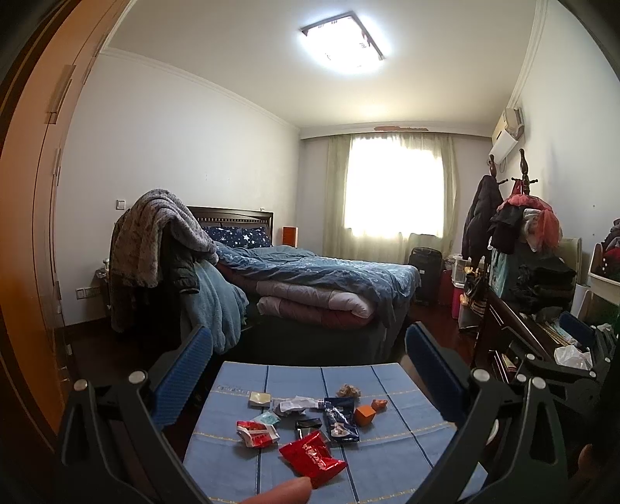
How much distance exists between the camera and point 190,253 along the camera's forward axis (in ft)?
2.812

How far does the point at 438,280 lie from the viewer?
9.157 ft

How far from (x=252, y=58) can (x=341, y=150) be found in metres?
2.174

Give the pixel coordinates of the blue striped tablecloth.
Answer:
[391,458]

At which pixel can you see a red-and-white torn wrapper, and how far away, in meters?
[257, 433], 0.364 meters

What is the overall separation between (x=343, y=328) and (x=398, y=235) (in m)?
2.673

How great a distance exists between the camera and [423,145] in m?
2.968

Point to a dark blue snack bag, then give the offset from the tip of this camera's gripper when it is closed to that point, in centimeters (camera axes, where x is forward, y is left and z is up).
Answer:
[341, 421], offset (30.0, -6.7, -32.3)

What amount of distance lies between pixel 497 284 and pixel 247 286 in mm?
1472

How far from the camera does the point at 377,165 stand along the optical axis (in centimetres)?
332.4

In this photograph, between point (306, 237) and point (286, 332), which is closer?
point (286, 332)

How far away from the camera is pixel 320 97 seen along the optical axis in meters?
2.585

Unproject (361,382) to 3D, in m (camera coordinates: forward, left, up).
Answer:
(0.613, -0.145, -0.361)

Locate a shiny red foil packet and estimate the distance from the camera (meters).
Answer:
(312, 458), 0.310 meters

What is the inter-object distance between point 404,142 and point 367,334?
126.45 inches

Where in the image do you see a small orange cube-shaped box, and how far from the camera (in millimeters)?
(364, 416), 428 millimeters

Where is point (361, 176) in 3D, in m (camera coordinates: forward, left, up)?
(3.452, -0.773, 1.243)

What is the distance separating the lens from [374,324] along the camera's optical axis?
951 millimetres

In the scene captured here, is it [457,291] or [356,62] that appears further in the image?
[457,291]

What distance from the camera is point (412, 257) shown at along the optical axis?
9.750 feet

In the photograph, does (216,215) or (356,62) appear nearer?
(356,62)

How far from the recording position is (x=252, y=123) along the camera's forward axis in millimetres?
2877
